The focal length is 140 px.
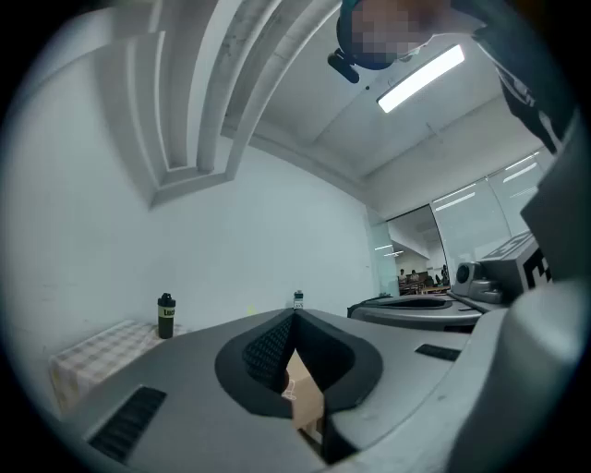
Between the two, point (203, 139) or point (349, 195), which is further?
point (349, 195)

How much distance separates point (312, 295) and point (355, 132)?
2.67m

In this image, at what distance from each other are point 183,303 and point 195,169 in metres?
1.00

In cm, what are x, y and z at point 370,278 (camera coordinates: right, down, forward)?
(104.5, 58.9, 176.7)

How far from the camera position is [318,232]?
1452mm

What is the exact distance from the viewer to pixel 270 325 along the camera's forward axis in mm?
79

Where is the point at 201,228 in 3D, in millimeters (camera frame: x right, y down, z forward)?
(-649, -54, 853)

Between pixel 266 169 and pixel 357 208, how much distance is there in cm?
156.6

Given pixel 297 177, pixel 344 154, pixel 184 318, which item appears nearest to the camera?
pixel 184 318

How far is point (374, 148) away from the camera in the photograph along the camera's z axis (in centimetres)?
226.2

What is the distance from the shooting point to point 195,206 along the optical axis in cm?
86.2

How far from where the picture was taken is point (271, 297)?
976 millimetres

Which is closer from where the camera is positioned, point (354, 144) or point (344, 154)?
point (354, 144)

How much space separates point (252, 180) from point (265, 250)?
0.66 meters

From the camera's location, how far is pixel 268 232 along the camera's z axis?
113.1 cm

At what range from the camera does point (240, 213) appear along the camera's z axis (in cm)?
104.4

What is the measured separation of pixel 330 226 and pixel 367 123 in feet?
6.57

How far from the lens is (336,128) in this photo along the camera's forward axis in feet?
6.52

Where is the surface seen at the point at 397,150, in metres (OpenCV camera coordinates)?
(2.057, -1.755, 2.181)

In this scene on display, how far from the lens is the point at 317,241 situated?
140.5cm

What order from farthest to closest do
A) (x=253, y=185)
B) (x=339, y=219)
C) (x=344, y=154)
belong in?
(x=344, y=154) → (x=339, y=219) → (x=253, y=185)

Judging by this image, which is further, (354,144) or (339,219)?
(354,144)

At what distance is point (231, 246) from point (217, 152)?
90.1 centimetres
